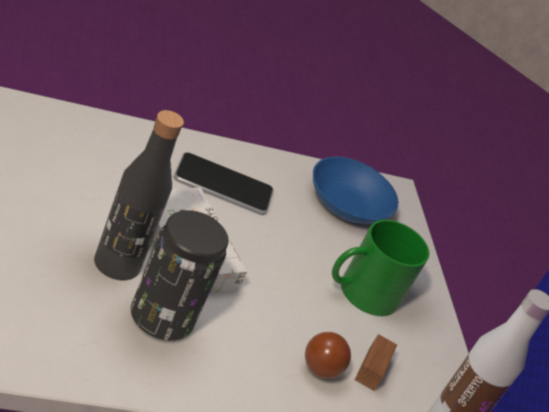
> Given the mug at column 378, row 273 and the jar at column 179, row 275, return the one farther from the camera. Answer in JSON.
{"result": "mug"}
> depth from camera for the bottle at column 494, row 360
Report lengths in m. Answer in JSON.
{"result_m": 1.18}
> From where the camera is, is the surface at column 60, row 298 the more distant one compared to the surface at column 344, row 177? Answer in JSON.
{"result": false}
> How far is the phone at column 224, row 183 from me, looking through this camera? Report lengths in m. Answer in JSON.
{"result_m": 1.48}
